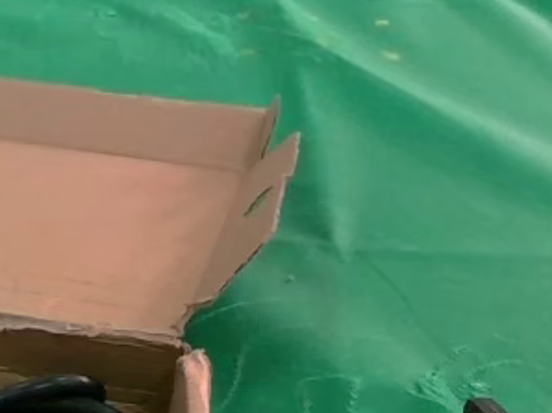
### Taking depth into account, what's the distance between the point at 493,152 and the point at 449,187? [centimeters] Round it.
5 centimeters

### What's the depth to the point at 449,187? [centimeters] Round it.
41 centimeters

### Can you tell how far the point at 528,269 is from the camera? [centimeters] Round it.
37 centimeters

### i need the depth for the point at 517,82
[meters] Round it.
0.51 meters

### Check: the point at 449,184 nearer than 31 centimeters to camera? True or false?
false

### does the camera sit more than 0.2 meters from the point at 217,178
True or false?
true

